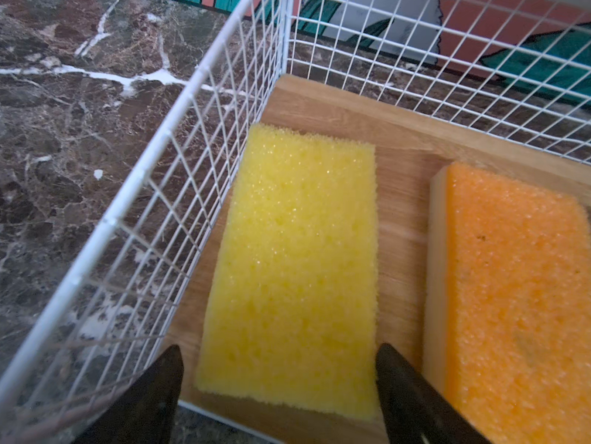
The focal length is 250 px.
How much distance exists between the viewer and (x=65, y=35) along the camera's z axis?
18.3 cm

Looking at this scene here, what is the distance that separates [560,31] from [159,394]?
35.5 centimetres

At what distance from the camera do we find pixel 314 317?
0.108m

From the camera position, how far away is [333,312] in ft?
0.360

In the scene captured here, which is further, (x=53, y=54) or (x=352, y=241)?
(x=53, y=54)

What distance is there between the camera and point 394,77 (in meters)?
0.211

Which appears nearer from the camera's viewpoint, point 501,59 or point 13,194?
point 13,194

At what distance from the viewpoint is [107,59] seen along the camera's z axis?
0.589 ft

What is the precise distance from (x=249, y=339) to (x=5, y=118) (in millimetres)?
213

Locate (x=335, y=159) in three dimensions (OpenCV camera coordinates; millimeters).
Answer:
(21, -32, 137)

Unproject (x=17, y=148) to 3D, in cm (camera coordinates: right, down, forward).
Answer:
(-17.8, -4.4, 14.4)

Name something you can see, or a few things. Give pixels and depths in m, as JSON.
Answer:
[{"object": "shelf", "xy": [371, 115], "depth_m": 0.174}, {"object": "yellow sponge", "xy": [298, 261], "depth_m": 0.115}, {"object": "rack", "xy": [108, 222], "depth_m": 0.053}, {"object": "orange sponge", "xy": [528, 307], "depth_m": 0.117}]

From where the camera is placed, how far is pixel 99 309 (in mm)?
121

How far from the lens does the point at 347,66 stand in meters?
0.205

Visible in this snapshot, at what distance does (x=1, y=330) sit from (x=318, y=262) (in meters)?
0.157

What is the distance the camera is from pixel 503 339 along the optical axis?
11.0cm

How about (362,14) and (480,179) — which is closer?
(480,179)

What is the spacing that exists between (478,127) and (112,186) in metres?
0.256
